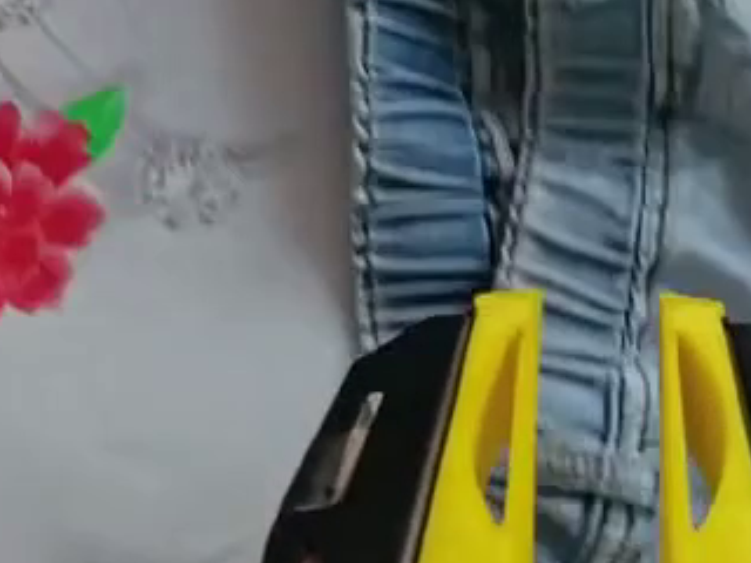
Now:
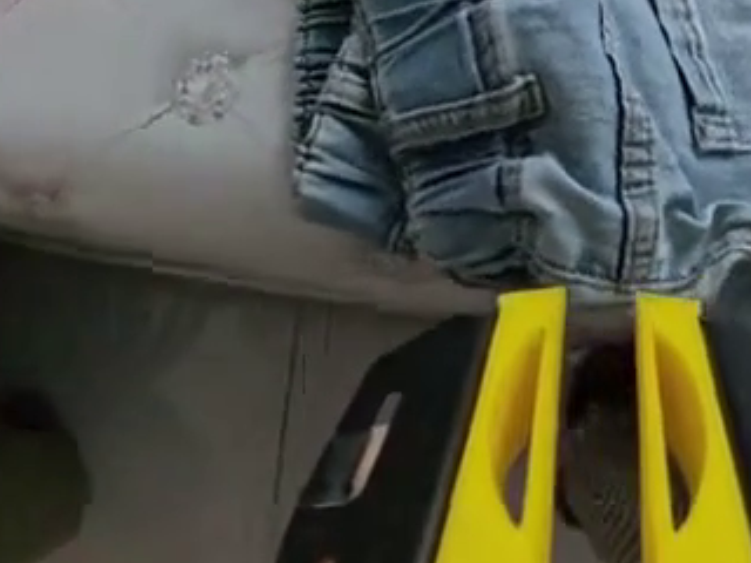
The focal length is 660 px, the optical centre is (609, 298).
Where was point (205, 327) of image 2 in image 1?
hidden
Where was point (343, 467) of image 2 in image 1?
on the gripper
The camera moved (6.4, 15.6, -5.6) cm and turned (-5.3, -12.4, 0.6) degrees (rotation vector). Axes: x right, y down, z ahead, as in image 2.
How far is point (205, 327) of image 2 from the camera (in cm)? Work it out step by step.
Match in image 1: hidden, so can't triangulate
Depth ≈ 88.2 cm
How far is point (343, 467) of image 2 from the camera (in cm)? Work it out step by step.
Match in image 1: it moves with the camera, so can't triangulate
Depth ≈ 8.2 cm
